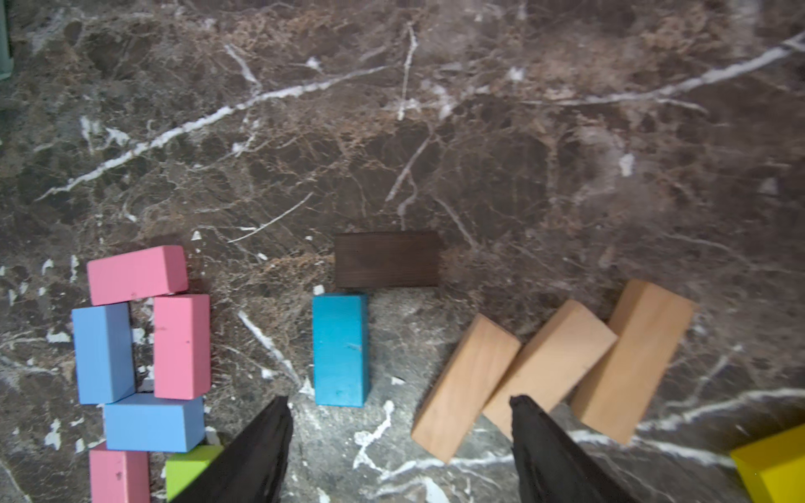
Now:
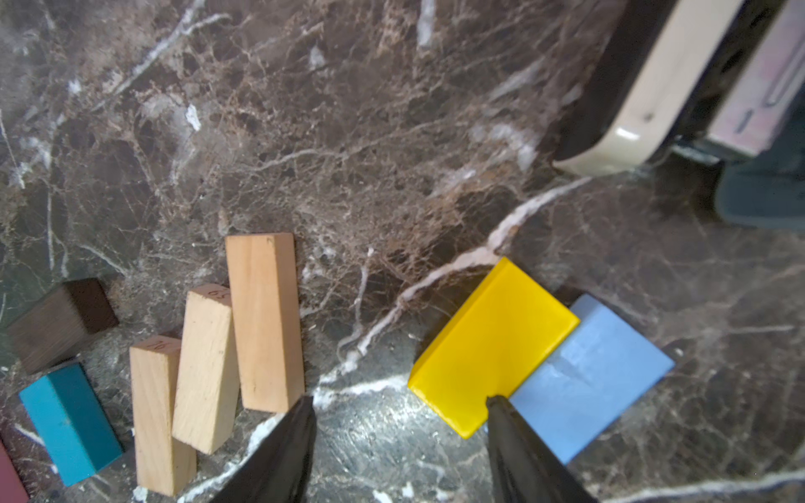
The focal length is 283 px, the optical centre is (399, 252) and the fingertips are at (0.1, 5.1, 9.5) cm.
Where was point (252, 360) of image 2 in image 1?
[615, 388]
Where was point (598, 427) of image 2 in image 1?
out of view
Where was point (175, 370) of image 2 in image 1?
[521, 359]
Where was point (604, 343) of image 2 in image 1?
out of view
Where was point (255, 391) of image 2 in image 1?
[602, 414]
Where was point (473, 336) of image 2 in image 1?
out of view
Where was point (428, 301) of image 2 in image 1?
[770, 409]
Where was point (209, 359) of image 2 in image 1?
[569, 367]
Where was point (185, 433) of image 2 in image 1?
[498, 417]
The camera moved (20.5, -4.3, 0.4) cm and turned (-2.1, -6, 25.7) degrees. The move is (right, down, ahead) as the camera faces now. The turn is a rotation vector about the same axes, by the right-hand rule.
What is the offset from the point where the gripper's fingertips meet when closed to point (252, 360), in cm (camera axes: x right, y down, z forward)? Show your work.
Same point in image 1: (615, 388)
Lens distortion: small
Corrected for the turn = (615, 388) rotated by (2.1, 6, -25.7) degrees = (703, 266)
Disparity in x = 703 - 252 = 451 px
Pixels from centre = 703 - 399 = 304 px
Depth = (focal length × move right - pixels from centre × move ahead) / disparity = (283 × 20.5 - 304 × 0.4) / 451 = (5801.5 - 121.6) / 451 = 5679.9 / 451 = 12.6 cm
Right of the camera ≈ -6.6 cm
Down from the camera ≈ 4.5 cm
From the fingertips = (right, down, depth) - fingertips = (-6.6, 4.5, 12.6) - (0.1, 5.1, 9.5) = (-6.7, -0.6, 3.1) cm
Between the fingers? no
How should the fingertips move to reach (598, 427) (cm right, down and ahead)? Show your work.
Same point in image 1: out of view, so can't triangulate
Depth by eye ≈ 9.6 cm
Right of the camera ≈ 6.8 cm
Down from the camera ≈ 5.6 cm
From the fingertips = (right, down, depth) - fingertips = (6.8, 5.6, 9.6) - (0.1, 5.1, 9.5) = (6.7, 0.5, 0.1) cm
Between the fingers? no
